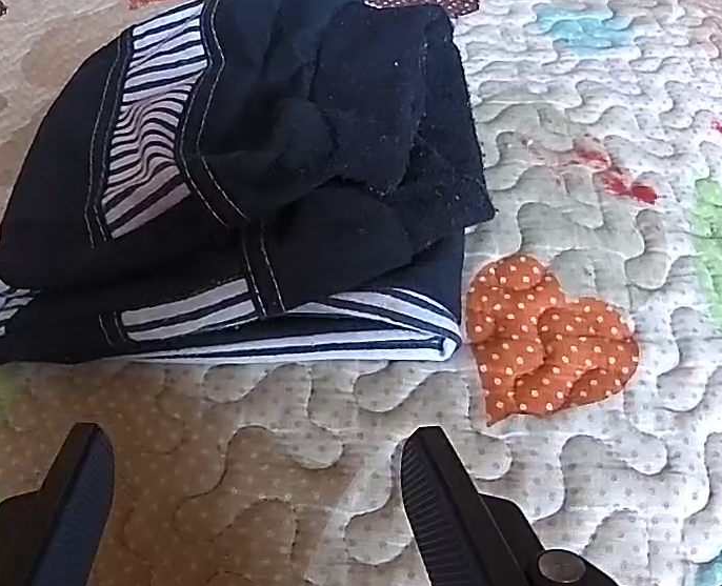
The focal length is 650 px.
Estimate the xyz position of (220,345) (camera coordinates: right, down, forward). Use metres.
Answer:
(-0.042, 0.016, 0.190)

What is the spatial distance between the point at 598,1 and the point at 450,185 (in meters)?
0.234

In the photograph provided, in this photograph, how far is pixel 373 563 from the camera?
0.154 m

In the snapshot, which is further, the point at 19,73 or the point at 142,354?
the point at 19,73

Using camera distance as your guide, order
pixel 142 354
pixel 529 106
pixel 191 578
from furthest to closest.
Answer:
1. pixel 529 106
2. pixel 142 354
3. pixel 191 578

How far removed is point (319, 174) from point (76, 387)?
10.2cm

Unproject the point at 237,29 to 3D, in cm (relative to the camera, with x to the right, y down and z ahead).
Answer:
(-4.2, -9.4, 21.5)

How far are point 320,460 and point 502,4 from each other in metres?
0.292

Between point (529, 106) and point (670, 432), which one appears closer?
point (670, 432)

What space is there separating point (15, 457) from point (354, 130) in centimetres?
14.4

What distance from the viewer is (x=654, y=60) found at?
0.294m

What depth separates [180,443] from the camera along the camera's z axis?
180 millimetres

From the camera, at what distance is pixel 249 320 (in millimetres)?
182

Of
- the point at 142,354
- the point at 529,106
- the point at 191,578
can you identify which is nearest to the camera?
the point at 191,578

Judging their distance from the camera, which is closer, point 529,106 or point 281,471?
point 281,471

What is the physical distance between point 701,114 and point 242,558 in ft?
0.872

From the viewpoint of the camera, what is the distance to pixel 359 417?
7.20 inches

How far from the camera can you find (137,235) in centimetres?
18.1

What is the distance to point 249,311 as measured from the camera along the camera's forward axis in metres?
0.180

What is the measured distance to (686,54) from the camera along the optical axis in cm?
29.4

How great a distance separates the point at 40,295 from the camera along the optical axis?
18.7 centimetres

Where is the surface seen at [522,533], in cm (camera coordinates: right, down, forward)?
(2.5, 3.5, 8.9)

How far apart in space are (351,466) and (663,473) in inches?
3.50
